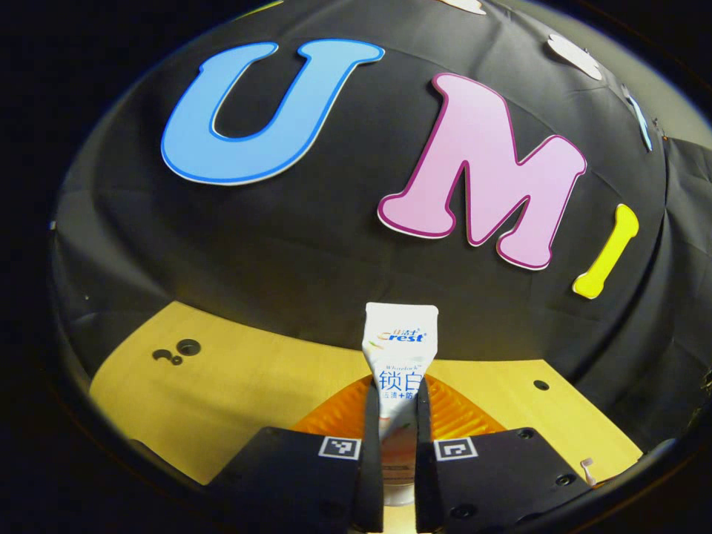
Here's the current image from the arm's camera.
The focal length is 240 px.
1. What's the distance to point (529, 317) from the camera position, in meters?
0.419 m
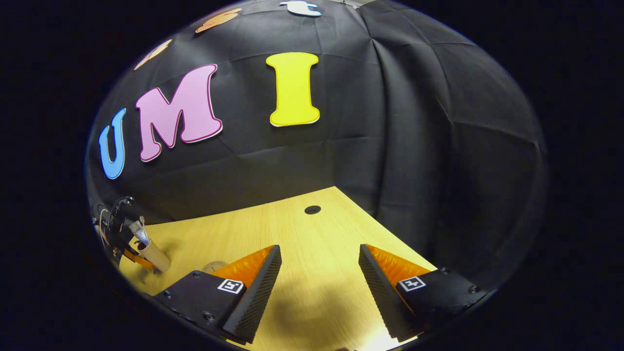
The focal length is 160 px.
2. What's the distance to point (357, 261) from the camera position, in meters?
0.257 m
